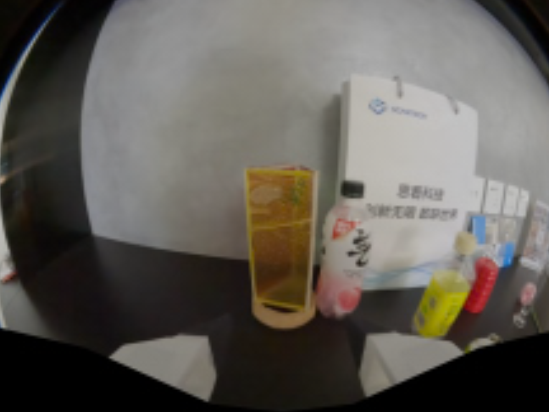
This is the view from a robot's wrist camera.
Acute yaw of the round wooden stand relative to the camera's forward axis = 87°
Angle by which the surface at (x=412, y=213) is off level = 87°
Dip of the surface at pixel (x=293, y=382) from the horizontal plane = 0°
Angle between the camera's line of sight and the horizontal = 18°
